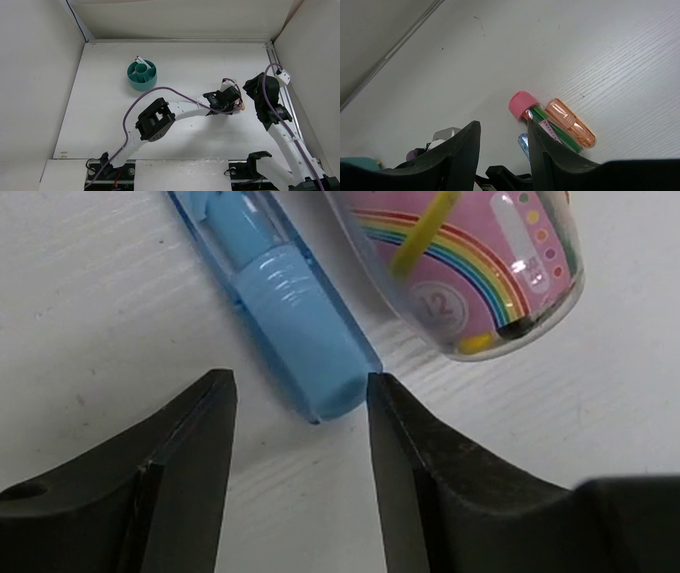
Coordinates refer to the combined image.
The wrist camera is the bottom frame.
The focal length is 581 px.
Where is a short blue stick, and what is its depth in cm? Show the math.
Pixel: (267, 274)
Edges: (225, 291), (303, 243)
Size in pixels = sqrt((303 - 225)**2 + (291 - 243)**2) = 92 px
True size ~ 2.3 cm
Distance = focal length * true size / size in pixels = 581 * 2.3 / 92 = 14.5 cm
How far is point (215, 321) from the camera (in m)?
0.15
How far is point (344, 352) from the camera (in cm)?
14.8
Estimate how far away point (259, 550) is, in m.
0.17
